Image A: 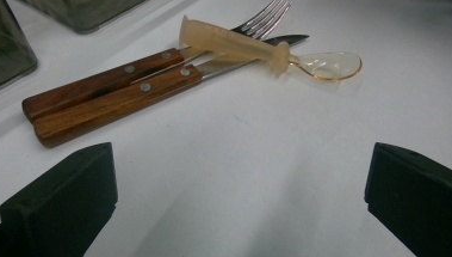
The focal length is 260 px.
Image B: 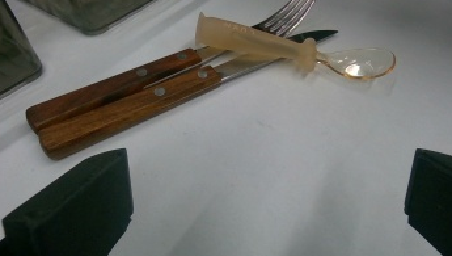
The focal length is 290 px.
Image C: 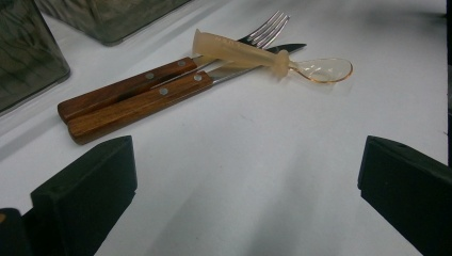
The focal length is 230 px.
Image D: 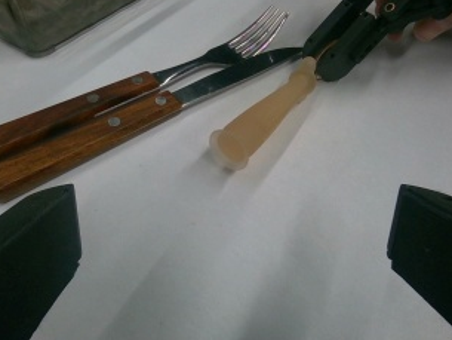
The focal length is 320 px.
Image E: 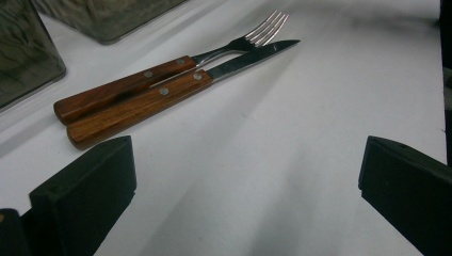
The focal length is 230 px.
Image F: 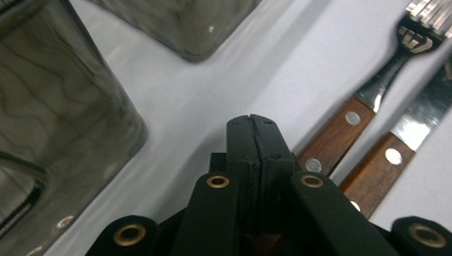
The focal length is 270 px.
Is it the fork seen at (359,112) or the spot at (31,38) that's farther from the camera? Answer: That's the fork seen at (359,112).
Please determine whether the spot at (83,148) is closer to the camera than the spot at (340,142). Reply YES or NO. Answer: YES
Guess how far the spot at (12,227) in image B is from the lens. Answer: It's 54 millimetres away.
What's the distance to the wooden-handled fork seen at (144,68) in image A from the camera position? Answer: I'd say 163 millimetres.
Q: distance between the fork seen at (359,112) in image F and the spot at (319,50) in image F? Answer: Best guess: 41 millimetres.
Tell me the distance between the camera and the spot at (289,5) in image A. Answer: It's 250 millimetres away.
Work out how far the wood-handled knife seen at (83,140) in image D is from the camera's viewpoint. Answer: I'd estimate 145 millimetres.
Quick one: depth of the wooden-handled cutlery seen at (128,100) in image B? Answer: It's roughly 154 millimetres from the lens.
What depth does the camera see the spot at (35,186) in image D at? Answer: Approximately 135 millimetres.
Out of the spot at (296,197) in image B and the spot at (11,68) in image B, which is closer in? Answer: That would be the spot at (296,197) in image B.
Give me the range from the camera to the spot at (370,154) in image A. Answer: Roughly 157 millimetres.
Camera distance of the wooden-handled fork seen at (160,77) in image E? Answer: About 165 millimetres from the camera.
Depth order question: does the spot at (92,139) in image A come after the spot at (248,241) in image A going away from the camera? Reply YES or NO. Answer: YES
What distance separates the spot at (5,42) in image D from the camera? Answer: 196 millimetres from the camera.
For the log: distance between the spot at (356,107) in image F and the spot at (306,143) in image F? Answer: They're about 25 millimetres apart.
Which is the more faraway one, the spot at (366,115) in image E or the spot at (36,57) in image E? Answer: The spot at (366,115) in image E is farther.
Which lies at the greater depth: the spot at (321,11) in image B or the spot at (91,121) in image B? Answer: The spot at (321,11) in image B lies farther out.
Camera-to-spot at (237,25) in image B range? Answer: The depth is 181 millimetres.
